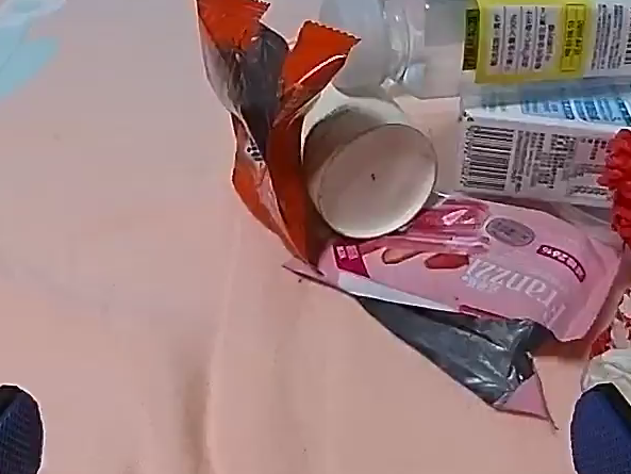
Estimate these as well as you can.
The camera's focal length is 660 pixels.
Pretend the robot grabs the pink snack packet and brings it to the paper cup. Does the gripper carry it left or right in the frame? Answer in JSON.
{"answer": "left"}
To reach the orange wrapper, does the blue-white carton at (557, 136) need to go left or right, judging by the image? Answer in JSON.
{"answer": "left"}
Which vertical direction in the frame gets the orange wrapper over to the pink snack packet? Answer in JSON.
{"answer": "down"}
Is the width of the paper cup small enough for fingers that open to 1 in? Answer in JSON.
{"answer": false}
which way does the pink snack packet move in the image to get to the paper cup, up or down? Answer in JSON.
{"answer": "up"}
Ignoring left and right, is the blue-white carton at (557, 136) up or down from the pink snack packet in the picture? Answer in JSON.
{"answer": "up"}
